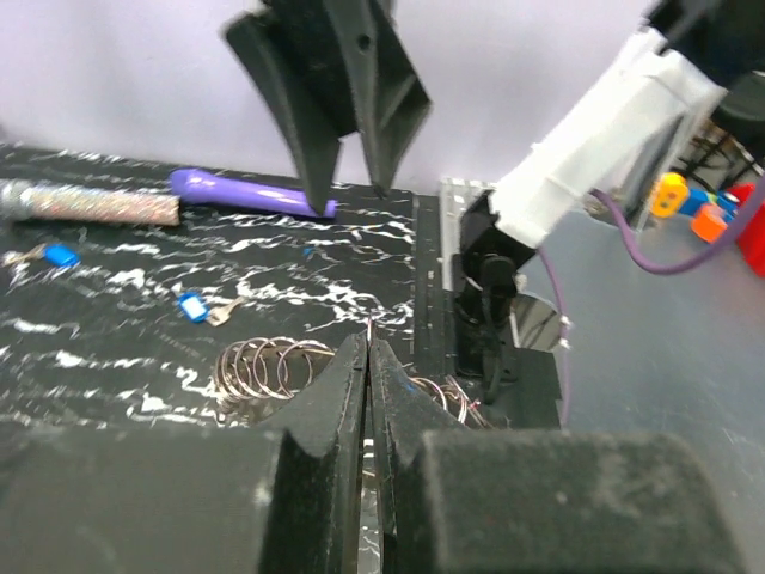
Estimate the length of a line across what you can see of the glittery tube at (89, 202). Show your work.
Real span ≈ 4.2 cm
Opposite edges: (88, 220), (90, 189)
Span in the image = √((90 − 88)² + (220 − 189)²) = 31 px
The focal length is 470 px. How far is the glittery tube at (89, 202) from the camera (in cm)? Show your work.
Depth = focal length × real span ÷ span in the image = 470 × 4.2 ÷ 31 = 63.7 cm
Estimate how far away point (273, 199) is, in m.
0.663
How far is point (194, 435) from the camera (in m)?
0.034
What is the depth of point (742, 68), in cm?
32.1
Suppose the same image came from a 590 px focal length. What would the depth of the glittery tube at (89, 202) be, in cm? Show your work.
Depth = focal length × real span ÷ span in the image = 590 × 4.2 ÷ 31 = 79.9 cm
